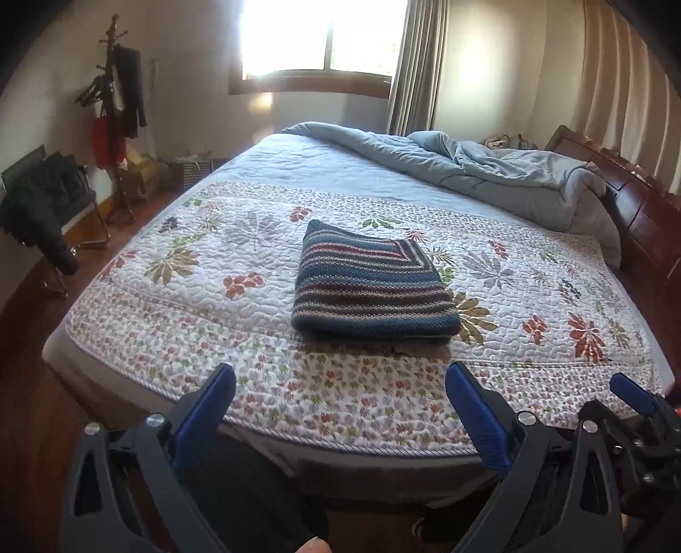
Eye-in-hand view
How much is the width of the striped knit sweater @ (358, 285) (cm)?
About 24.1 cm, judging by the image.

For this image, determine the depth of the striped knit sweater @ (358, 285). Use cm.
It's roughly 39.2 cm from the lens.

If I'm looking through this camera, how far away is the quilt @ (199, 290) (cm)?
It's about 43.0 cm away.

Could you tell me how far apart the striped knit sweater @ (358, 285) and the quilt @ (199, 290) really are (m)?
Roughly 0.288 m in a straight line.

